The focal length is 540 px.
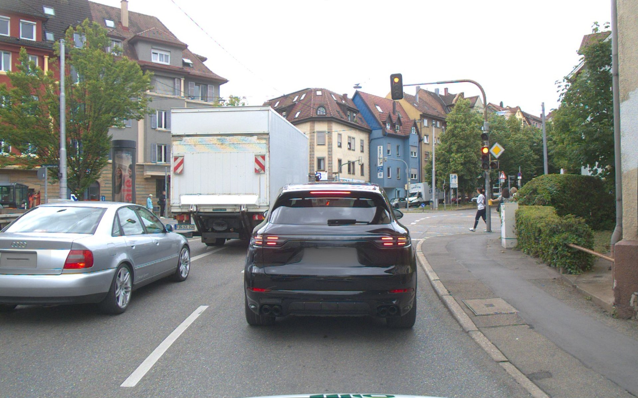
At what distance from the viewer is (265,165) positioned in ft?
42.6

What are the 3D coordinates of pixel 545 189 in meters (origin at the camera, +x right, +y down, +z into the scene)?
(6.49, -0.19, 15.77)

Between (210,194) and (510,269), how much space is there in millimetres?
7246

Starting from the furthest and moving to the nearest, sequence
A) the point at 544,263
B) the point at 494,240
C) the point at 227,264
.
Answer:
1. the point at 494,240
2. the point at 227,264
3. the point at 544,263

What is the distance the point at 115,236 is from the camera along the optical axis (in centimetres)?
686

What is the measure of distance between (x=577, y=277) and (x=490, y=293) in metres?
1.46

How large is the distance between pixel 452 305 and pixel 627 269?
2.17 m

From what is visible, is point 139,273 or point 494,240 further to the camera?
point 494,240

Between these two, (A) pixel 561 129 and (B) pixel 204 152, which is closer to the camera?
(B) pixel 204 152

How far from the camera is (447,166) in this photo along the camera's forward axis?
65069 mm

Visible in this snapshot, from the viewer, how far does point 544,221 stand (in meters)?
9.90

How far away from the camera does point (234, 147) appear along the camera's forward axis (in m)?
13.2

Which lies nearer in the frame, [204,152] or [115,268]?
[115,268]

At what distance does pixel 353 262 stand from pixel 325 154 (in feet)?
210

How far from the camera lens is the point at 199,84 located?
57.3m

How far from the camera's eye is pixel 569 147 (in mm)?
17351

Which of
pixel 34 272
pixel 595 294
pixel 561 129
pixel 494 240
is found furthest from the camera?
pixel 561 129

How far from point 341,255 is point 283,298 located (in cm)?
73

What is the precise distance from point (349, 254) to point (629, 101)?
3840 mm

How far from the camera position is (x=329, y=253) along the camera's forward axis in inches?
221

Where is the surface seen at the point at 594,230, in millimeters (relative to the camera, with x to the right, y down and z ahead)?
(4575, 559, 9066)

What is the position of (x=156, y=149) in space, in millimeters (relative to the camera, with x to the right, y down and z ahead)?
(-16503, -4365, 52672)

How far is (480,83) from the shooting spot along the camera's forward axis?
20085mm
